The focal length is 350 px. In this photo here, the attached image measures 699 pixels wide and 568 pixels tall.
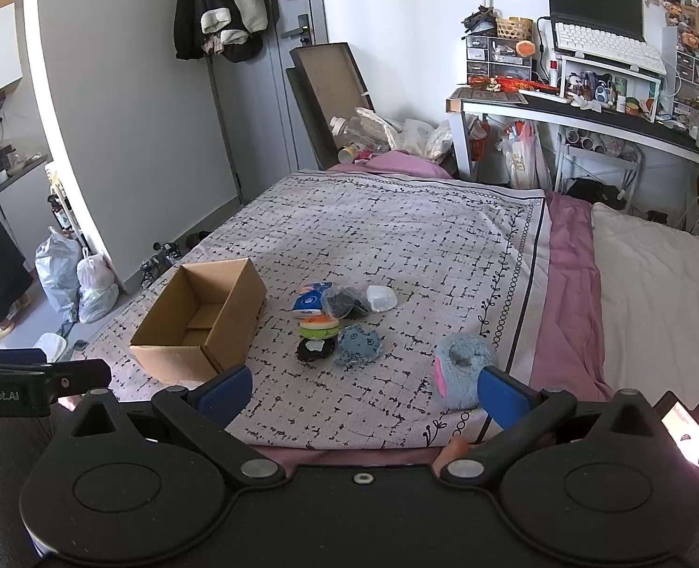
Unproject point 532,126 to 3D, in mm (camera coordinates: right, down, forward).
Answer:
(593, -514, 952)

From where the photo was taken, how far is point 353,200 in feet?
2.783

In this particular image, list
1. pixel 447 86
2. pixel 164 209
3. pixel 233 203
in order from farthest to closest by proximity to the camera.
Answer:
1. pixel 233 203
2. pixel 164 209
3. pixel 447 86

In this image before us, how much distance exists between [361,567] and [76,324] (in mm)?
1886

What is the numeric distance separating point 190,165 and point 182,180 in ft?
0.315

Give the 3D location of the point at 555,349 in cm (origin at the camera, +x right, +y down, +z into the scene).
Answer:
(27.4, 8.9, 40.7)

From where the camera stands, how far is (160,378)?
47.2 cm

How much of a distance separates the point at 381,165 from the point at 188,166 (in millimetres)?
1170

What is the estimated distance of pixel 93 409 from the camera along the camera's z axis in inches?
2.68

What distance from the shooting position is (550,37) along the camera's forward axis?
79.6 cm

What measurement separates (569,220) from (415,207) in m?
0.348

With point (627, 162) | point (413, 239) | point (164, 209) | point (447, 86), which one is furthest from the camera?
point (164, 209)

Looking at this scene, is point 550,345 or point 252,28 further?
point 252,28

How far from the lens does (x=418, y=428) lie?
362 millimetres

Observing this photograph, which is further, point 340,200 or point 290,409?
point 340,200

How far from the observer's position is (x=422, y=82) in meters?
1.157

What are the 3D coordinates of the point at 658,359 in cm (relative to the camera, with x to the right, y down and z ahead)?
(47.1, 11.7, 37.2)

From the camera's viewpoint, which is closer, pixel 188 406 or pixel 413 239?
pixel 188 406

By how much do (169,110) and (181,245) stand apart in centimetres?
70.0

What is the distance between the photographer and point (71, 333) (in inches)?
51.01

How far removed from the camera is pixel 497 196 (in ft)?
2.506

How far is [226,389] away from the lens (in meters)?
0.107

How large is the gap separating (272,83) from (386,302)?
4.666 feet
